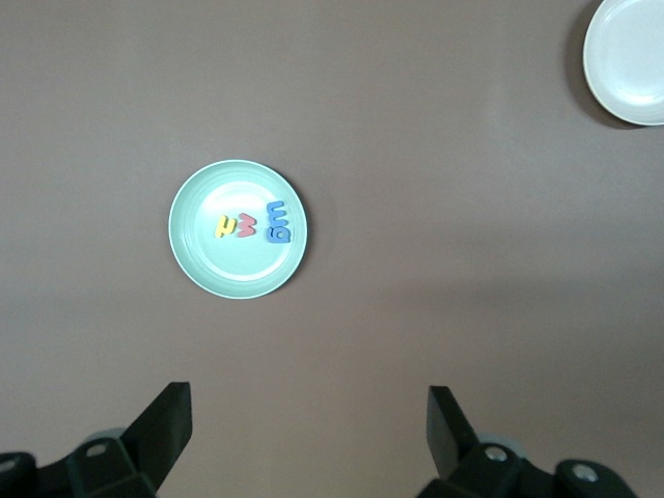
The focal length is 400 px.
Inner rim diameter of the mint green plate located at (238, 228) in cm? roughly 19 cm
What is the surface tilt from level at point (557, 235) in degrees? roughly 0°
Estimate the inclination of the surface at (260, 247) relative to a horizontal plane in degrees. roughly 2°
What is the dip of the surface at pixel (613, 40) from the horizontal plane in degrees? roughly 4°
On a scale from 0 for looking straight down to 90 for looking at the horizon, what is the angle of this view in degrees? roughly 7°
